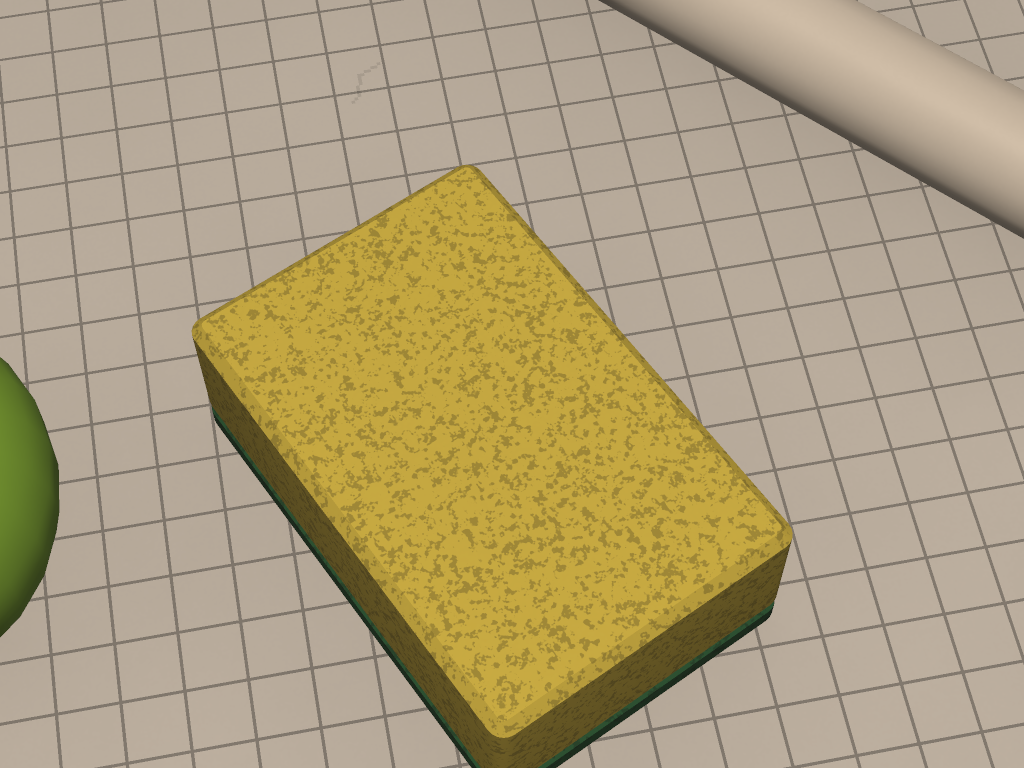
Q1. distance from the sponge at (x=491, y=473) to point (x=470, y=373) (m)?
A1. 0.019 meters

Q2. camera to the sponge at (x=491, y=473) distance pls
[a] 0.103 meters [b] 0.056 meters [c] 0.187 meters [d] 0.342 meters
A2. [d]

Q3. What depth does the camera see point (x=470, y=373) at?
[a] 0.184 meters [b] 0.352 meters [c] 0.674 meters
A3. [b]

